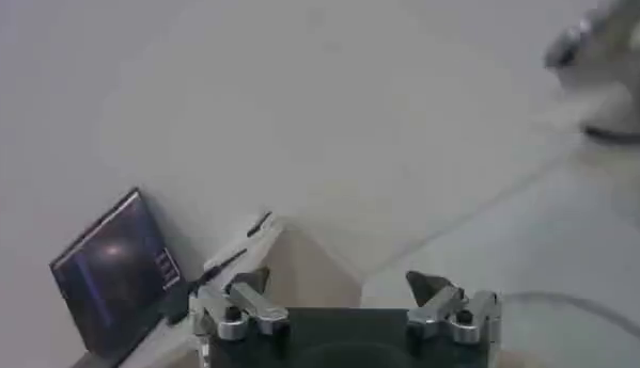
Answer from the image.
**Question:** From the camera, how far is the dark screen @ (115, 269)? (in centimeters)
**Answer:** Around 79.7 cm

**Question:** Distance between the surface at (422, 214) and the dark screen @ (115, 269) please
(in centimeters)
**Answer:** Around 68.6 cm

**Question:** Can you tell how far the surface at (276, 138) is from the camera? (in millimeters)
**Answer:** Around 687 mm

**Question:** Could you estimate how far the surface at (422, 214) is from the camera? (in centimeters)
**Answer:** Around 67.8 cm

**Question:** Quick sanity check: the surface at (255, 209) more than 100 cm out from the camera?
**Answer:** Nope

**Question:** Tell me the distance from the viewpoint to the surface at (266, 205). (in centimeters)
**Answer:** Around 73.3 cm

